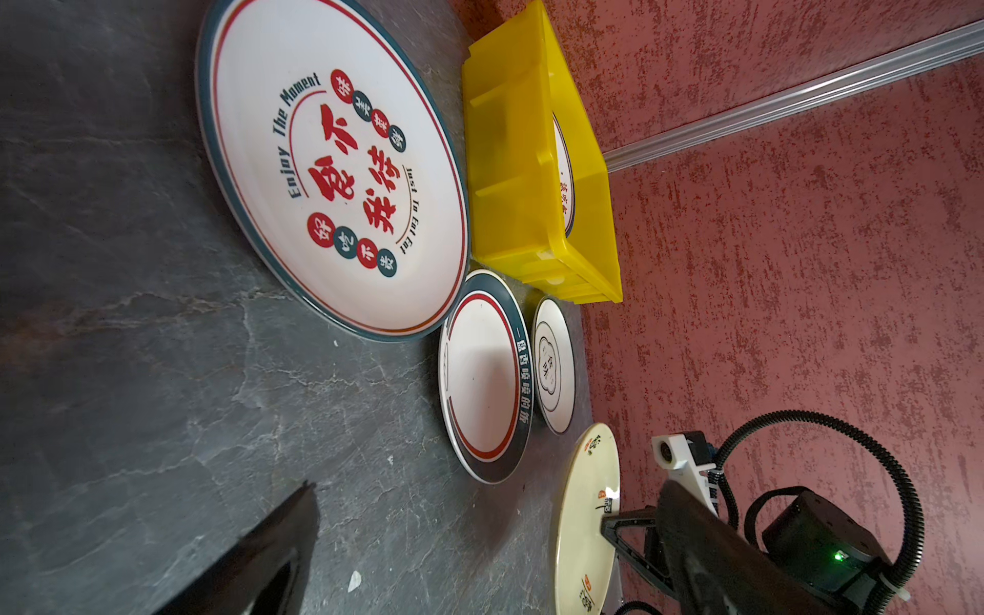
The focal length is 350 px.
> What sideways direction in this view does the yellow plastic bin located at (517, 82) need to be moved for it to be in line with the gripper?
left
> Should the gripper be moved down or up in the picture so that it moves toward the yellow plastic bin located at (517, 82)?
up
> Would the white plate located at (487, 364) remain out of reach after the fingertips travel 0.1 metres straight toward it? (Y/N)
Y
